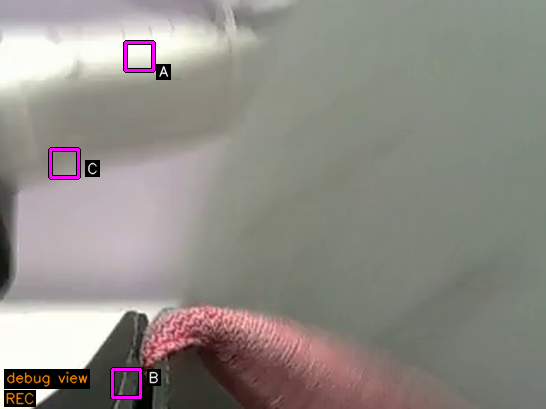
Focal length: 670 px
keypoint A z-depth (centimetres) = 31.1
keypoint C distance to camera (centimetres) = 31.7
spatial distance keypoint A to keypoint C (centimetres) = 6.2
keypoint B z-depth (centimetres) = 9.6
